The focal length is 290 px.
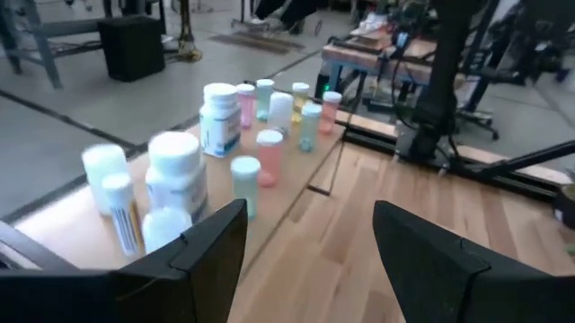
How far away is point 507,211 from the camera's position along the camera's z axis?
1.914ft

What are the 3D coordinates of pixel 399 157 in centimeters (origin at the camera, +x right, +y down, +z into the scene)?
(26.4, -1.5, 69.8)

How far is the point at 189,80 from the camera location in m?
3.235

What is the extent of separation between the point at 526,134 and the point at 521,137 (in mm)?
133

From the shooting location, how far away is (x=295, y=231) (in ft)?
1.568

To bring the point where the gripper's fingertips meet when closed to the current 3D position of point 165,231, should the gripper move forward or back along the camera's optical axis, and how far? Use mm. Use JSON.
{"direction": "forward", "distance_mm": 88}

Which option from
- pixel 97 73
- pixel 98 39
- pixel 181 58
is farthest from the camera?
pixel 181 58

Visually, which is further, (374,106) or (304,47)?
(304,47)

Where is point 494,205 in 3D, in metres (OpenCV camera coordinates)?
(0.425, 0.087, 0.596)

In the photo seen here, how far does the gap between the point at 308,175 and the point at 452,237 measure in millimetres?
287

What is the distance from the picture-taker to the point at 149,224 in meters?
0.199

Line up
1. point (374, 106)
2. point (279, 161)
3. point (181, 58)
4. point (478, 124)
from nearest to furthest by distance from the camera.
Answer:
1. point (279, 161)
2. point (374, 106)
3. point (478, 124)
4. point (181, 58)

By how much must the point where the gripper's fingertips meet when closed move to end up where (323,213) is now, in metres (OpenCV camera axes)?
(0.052, 0.069, 0.414)

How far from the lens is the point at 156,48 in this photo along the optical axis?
10.423 ft

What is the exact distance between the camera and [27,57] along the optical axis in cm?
270.3

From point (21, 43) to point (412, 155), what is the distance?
11.989ft

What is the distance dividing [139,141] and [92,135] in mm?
350

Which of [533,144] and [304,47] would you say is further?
[304,47]

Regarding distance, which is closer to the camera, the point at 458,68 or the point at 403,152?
the point at 458,68

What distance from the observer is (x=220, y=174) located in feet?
1.120

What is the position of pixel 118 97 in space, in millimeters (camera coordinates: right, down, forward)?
(-1598, -621, 2694)

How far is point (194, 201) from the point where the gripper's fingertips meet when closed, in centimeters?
16.9

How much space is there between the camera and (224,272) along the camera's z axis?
0.078 m

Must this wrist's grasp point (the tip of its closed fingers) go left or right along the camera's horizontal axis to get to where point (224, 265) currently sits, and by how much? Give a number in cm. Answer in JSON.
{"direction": "left", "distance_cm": 2.8}

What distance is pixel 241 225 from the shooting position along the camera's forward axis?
0.093 meters

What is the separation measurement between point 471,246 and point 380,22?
8.538 feet

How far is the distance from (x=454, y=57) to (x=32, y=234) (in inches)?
27.31
